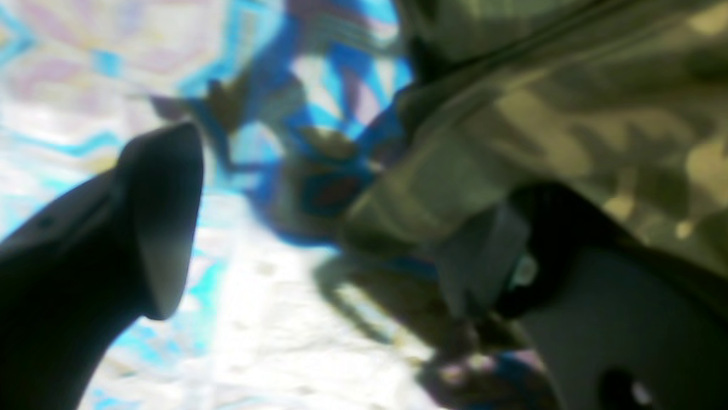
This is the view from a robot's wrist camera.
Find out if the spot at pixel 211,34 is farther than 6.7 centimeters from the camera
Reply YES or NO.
YES
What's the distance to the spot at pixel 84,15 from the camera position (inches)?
4.6 inches
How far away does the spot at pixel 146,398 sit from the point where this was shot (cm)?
21.4 centimeters
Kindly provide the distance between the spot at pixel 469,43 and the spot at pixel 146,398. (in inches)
8.2 inches
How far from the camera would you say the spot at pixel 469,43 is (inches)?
4.6 inches
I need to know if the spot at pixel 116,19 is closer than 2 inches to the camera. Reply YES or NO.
NO
